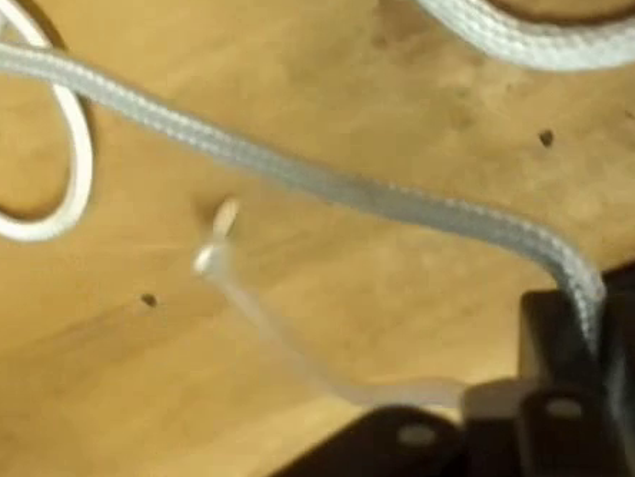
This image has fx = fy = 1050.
Prompt: For this image, determine the depth of the spot at <557, 340>. Reply in plain English.
Response: Maybe 14.8 centimeters.

Prompt: Find the distance between the spot at <291, 440> and the camera. Reply in plain English.
Response: Roughly 44.5 centimeters from the viewpoint.

Prompt: Length of the straight line joining the spot at <291, 440> and the spot at <285, 37>? Reply in plain English.
Response: 19.1 centimeters

